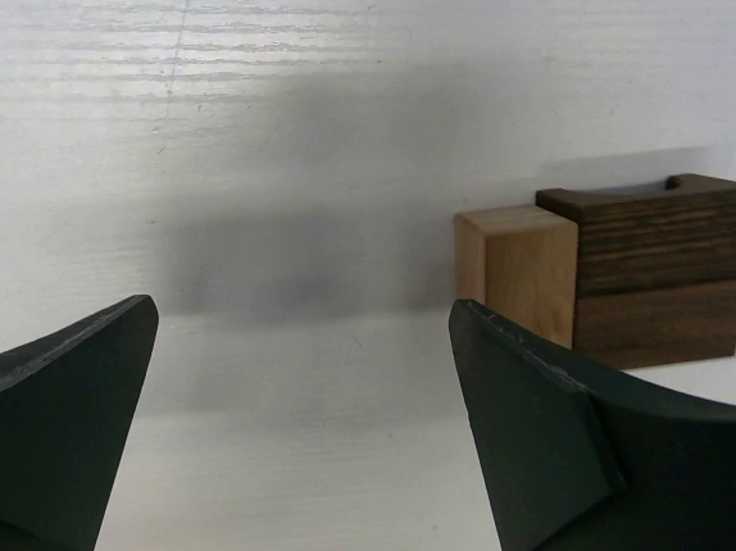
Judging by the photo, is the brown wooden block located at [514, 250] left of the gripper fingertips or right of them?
right
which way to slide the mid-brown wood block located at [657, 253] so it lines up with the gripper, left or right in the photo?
left
